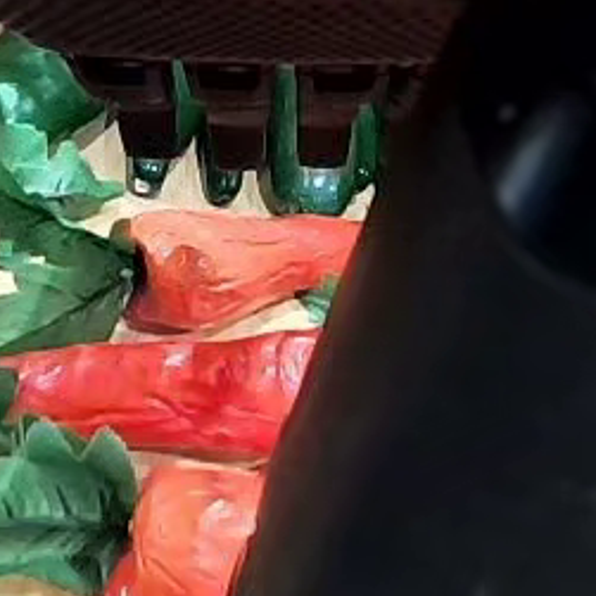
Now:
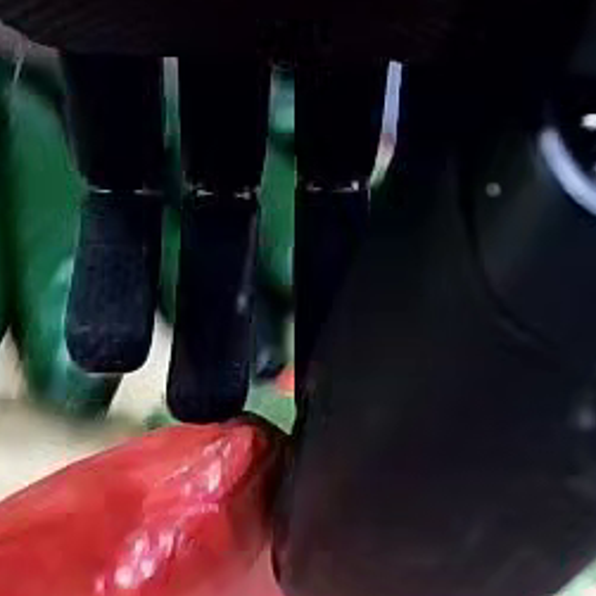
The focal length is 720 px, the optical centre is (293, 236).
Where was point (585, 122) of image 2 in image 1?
moved
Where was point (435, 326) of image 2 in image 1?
on the gripper
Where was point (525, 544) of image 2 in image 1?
on the gripper
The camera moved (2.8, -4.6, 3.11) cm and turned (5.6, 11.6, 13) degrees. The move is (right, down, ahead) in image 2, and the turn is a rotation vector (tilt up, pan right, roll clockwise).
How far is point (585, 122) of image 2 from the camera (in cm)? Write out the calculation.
In image 1: it moved, so can't triangulate
Depth ≈ 5.2 cm
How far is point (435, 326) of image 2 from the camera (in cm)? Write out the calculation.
In image 1: it moves with the camera, so can't triangulate
Depth ≈ 6.1 cm
